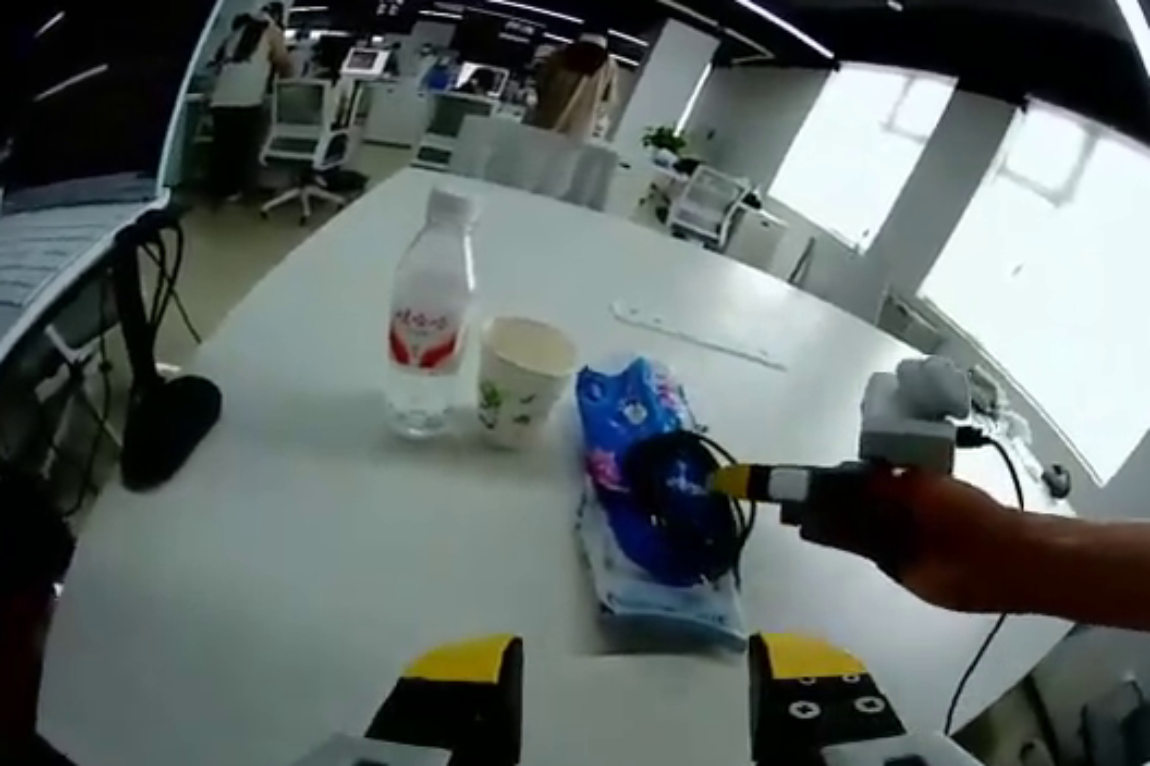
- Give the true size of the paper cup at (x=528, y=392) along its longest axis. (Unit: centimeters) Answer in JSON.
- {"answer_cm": 9.4}
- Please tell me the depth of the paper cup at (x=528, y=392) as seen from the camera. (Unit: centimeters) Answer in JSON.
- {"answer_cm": 29.9}
